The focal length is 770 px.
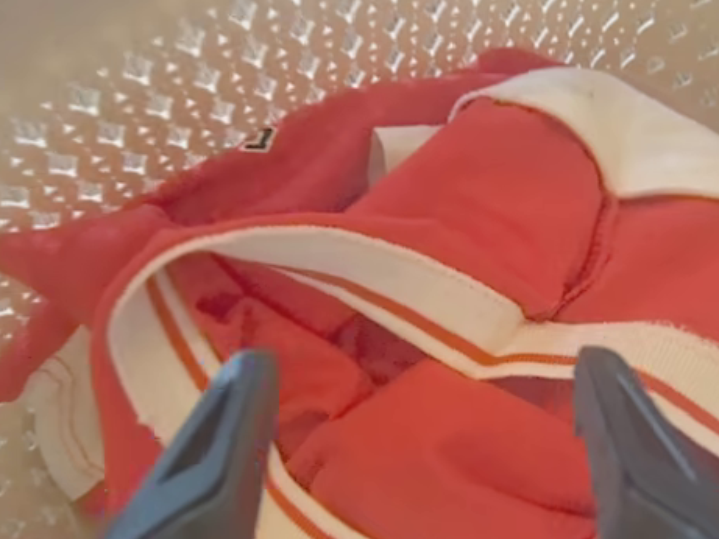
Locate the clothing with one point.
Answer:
(457, 475)

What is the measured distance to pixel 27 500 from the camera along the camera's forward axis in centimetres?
21.1

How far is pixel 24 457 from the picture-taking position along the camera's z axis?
213mm

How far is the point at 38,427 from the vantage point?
0.212m

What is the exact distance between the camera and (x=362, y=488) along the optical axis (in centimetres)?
14.6

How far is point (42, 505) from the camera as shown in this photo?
0.695 ft

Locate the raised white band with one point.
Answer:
[423,292]
